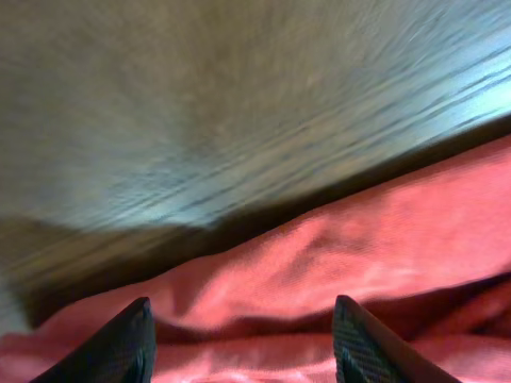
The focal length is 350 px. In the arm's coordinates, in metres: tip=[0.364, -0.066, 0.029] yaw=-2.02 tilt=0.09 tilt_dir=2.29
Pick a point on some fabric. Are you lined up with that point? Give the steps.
Fabric: at (449, 248)
Spot straight below the gripper: (246, 247)
Offset right in the picture ≈ 0.068 m
Offset up in the picture ≈ 0.003 m
Picture right, in the arm's axes = (cos(yaw), sin(yaw)) = (cos(-2.02), sin(-2.02)) = (-0.434, -0.901)
Picture up, in the arm's axes = (-sin(yaw), cos(yaw)) = (0.901, -0.434)
Move = offset right · picture right + offset up · picture up = 0.068 · (-0.434, -0.901) + 0.003 · (0.901, -0.434) = (-0.027, -0.063) m
Goal = tip + move = (0.364, -0.066) + (-0.027, -0.063) = (0.337, -0.129) m
Distance to move = √((-0.027)² + (-0.063)²) = 0.069 m
Lined up (within 0.02 m)? 0.069 ≥ 0.02, so no
